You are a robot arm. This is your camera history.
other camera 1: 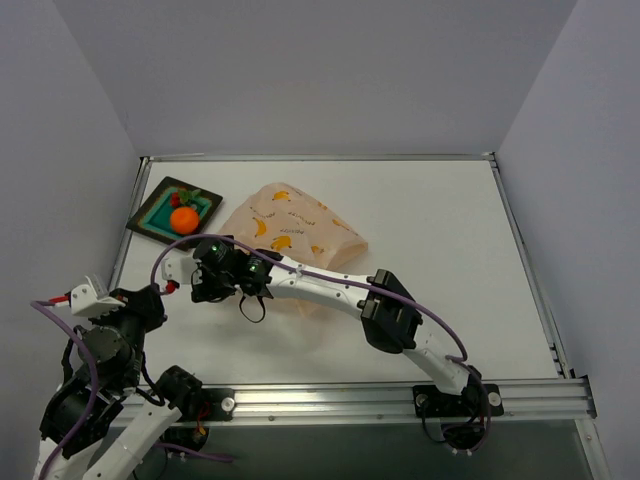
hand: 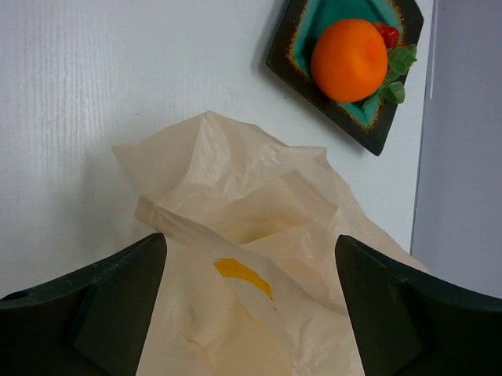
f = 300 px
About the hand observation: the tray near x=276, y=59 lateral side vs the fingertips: Right
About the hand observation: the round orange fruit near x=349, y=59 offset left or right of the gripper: Right 9 centimetres
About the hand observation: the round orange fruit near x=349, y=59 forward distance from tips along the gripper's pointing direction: 18 centimetres
